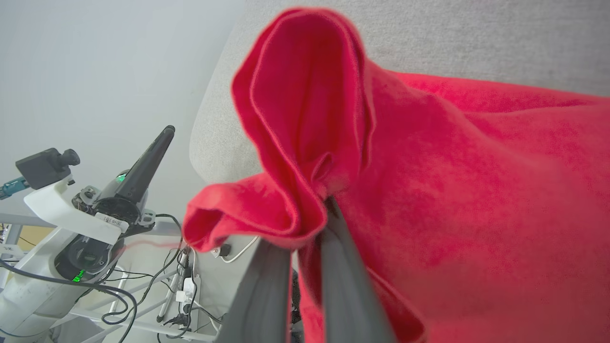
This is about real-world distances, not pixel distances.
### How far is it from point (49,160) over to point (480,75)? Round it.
39 cm

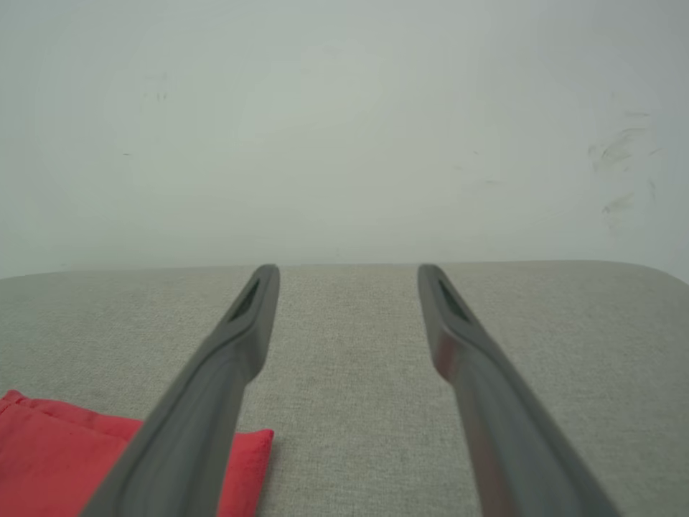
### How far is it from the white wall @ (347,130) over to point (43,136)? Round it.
59 cm

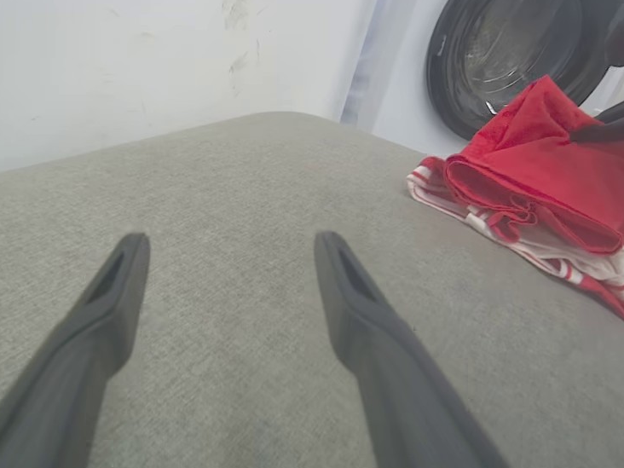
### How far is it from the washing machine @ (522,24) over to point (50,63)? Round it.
88 cm

